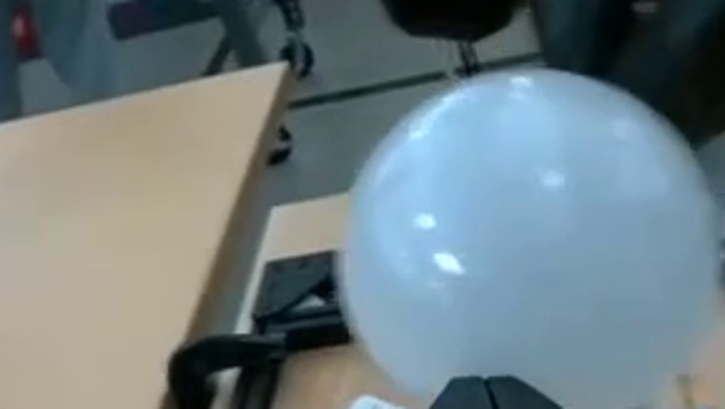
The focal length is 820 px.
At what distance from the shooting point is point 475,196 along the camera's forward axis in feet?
0.42

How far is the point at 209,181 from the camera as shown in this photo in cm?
75.2

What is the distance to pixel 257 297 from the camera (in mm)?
558

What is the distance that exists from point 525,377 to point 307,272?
0.45m

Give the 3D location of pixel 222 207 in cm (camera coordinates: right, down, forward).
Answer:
(-11.9, 0.3, 70.7)

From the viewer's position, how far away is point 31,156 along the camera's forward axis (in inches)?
35.95

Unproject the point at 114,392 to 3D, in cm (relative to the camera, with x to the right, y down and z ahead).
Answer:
(-16.4, 12.6, 54.3)

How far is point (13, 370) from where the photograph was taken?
594 millimetres

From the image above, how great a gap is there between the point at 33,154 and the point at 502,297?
34.80 inches

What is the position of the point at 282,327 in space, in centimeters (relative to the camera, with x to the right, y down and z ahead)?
(-5.1, 8.0, 52.9)

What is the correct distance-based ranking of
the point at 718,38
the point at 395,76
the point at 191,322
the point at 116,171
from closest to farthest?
1. the point at 718,38
2. the point at 191,322
3. the point at 116,171
4. the point at 395,76

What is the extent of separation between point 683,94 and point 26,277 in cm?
65.0

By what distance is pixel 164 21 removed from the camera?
2.43m

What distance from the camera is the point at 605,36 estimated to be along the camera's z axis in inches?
6.61

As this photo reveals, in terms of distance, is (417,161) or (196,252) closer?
(417,161)

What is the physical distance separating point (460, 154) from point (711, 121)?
2.68 inches

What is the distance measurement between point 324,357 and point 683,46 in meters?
0.40

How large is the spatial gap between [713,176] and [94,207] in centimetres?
53.9

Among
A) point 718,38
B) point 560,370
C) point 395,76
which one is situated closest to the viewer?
point 560,370

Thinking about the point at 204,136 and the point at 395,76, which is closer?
the point at 204,136

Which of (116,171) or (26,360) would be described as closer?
(26,360)

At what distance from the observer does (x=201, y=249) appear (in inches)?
26.04

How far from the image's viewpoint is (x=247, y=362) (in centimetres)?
50.6
